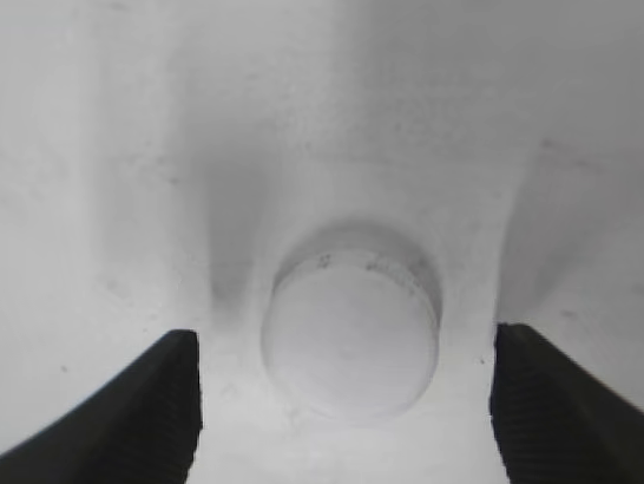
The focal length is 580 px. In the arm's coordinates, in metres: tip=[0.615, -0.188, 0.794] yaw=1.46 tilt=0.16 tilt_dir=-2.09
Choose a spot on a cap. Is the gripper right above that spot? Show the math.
Cap: at (350, 333)
Going straight down, the gripper lands at: (351, 352)
Offset right in the picture ≈ 0.000 m
Offset up in the picture ≈ 0.005 m
Picture right, in the arm's axes = (cos(yaw), sin(yaw)) = (cos(1.46), sin(1.46)) = (0.111, 0.994)
Picture up, in the arm's axes = (-sin(yaw), cos(yaw)) = (-0.994, 0.111)
Move = offset right × picture right + offset up × picture up = 0.000 × (0.111, 0.994) + 0.005 × (-0.994, 0.111) = (-0.005, 0.001) m
Target = tip + move = (0.615, -0.188) + (-0.005, 0.001) = (0.610, -0.187) m
Distance to move = √((-0.005)² + 0.001²) = 0.005 m
Lined up (within 0.02 m)? 0.005 < 0.02, so yes
